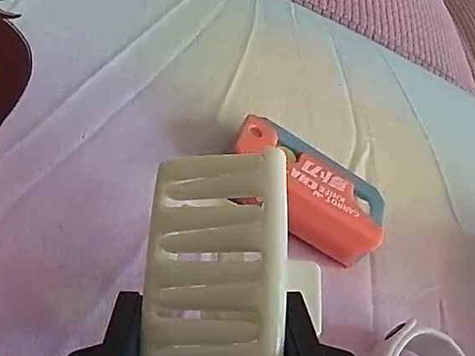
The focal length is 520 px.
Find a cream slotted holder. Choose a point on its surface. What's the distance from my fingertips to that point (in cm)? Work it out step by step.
Where the fingertips would meet: at (203, 311), depth ≈ 13.1 cm
Cream slotted holder: at (215, 270), depth ≈ 10.4 cm
Ahead = object depth − fingertip depth = 10.4 − 13.1 = -2.7 cm
Right of the fingertips ≈ 0.3 cm
Down from the fingertips ≈ -1.6 cm
Straight-line distance = √(ahead² + right² + down²) = √((-2.7)² + 0.3² + (-1.6)²) = 3.2 cm
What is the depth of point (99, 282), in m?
0.158
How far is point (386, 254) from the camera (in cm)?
21.5
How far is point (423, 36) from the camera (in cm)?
40.5
